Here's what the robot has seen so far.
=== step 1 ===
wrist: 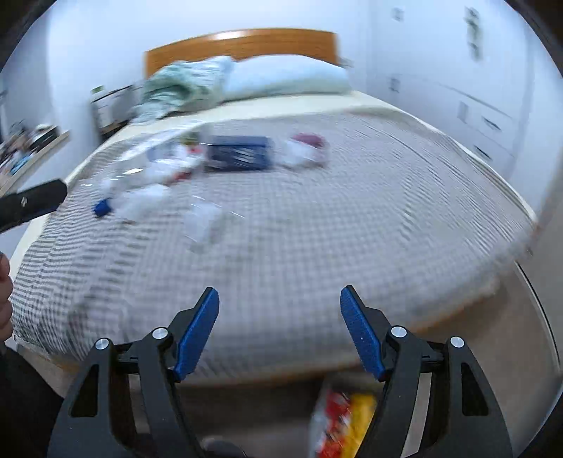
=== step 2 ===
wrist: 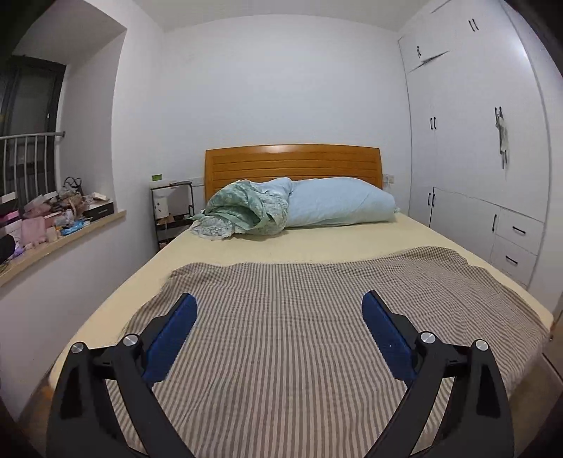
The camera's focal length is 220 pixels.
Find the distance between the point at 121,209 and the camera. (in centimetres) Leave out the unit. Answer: 134.4
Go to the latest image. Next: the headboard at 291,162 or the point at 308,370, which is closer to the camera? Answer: point at 308,370
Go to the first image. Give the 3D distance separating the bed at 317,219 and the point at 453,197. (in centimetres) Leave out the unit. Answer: 31.9
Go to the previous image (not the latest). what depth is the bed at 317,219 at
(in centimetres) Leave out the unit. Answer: 28.9
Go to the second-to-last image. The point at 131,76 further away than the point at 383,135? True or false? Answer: True
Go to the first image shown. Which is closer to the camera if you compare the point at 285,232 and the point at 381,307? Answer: point at 381,307
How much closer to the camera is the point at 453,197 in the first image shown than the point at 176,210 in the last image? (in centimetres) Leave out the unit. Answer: 149.2
